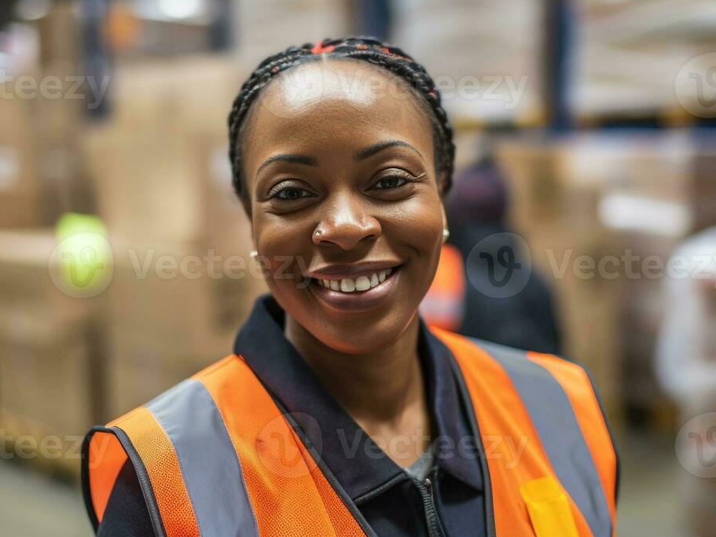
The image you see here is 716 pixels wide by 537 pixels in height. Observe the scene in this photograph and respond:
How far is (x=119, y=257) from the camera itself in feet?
12.9

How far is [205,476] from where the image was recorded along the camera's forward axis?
41.0 inches

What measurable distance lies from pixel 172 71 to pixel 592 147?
2.42m

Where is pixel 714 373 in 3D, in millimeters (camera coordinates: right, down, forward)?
(1224, 360, 2868)

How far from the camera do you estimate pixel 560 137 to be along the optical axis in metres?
5.15

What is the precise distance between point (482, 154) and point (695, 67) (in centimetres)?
143

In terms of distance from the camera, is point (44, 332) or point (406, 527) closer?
point (406, 527)

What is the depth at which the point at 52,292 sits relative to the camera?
4.17m

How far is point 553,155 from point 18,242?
2995 mm

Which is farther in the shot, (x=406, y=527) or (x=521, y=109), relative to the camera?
(x=521, y=109)

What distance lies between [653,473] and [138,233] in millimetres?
2984

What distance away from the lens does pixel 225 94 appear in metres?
3.99

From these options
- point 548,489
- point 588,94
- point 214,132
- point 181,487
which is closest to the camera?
point 181,487

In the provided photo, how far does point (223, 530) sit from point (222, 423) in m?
0.15

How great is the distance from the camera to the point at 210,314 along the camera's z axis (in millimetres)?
3673

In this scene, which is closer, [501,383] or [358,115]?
[358,115]

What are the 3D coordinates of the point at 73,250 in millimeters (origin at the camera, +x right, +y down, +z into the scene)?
(-1418, -90, 4117)

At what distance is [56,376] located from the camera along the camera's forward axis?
4.25 meters

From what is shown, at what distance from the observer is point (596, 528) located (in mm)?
1267

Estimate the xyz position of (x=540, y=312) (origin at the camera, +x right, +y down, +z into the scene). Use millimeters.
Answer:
(694, 168, 3171)

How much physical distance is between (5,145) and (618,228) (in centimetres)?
394

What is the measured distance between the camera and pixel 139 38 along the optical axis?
6384 mm

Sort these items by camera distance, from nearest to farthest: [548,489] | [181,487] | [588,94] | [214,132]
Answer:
[181,487] → [548,489] → [214,132] → [588,94]
